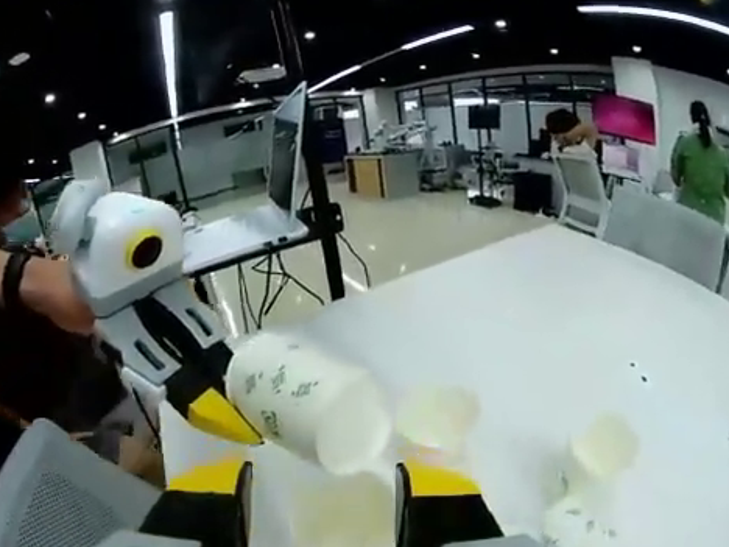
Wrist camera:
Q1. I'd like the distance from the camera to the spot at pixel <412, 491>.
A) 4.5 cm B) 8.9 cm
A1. B)

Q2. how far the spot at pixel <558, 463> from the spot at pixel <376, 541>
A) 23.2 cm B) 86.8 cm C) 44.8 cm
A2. A)

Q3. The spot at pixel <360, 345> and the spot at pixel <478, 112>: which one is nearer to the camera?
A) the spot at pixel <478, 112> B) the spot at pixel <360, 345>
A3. B)

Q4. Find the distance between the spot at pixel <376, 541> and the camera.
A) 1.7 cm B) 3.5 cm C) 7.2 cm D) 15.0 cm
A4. D)

